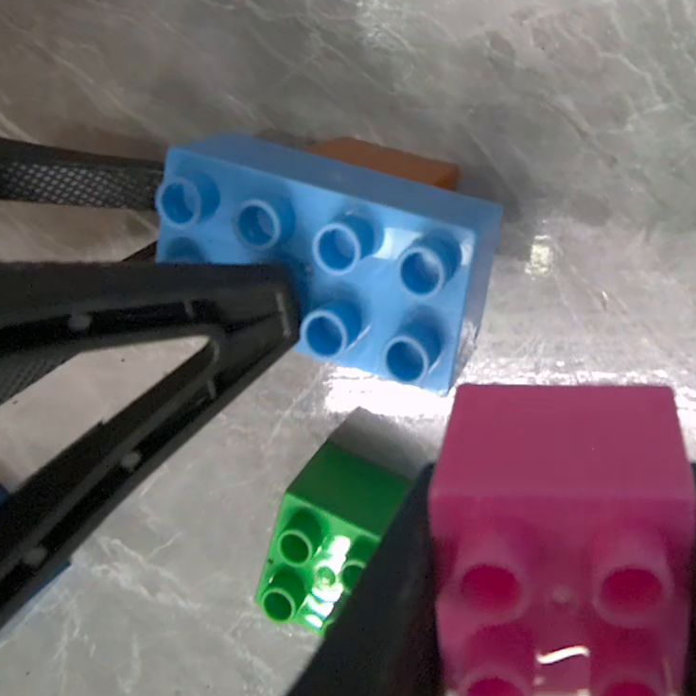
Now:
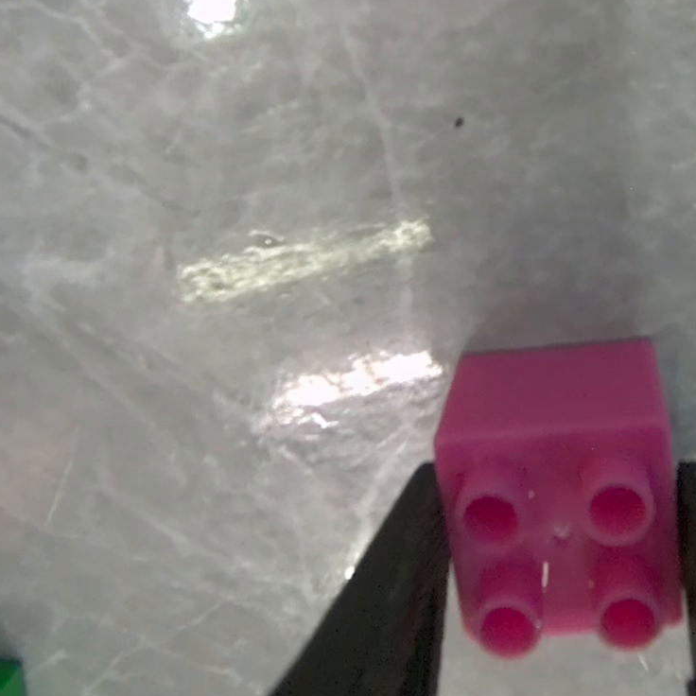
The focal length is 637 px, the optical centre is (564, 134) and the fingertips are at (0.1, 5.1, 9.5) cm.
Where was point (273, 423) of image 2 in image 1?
[679, 368]
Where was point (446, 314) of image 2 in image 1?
out of view
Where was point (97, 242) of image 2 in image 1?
[603, 215]
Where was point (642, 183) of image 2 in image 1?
out of view
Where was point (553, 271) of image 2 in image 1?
out of view
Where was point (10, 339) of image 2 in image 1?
[518, 264]
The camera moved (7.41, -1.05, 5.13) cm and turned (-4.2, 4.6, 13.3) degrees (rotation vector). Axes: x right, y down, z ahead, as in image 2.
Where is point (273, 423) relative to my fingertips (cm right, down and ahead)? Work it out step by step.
Match in image 1: (679, 368)
Lens distortion: small
Corrected for the turn = (679, 368) rotated by (4.2, -4.6, -13.3) degrees = (669, 288)
Parallax in x = 669 − 273 = 396 px
Pixels from centre = 669 − 564 = 105 px
Depth = (focal length × move right − pixels from centre × move ahead) / parallax = (637 × 7.41 − 105 × 5.13) / 396 = (4720.17 − 538.65) / 396 = 4181.52 / 396 = 10.6 cm
Right of the camera ≈ -4.8 cm
Down from the camera ≈ 4.5 cm
From the fingertips = (right, down, depth) − fingertips = (-4.8, 4.5, 10.6) − (0.1, 5.1, 9.5) = (-4.9, -0.6, 1.1) cm
Between the fingers? maybe
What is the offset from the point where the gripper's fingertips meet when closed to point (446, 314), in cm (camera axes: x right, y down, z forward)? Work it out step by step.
Match in image 1: out of view, so can't triangulate
Depth by eye ≈ 10.2 cm
Right of the camera ≈ -1.9 cm
Down from the camera ≈ 2.7 cm
From the fingertips = (right, down, depth) − fingertips = (-1.9, 2.7, 10.2) − (0.1, 5.1, 9.5) = (-2.0, -2.4, 0.7) cm
Between the fingers? no
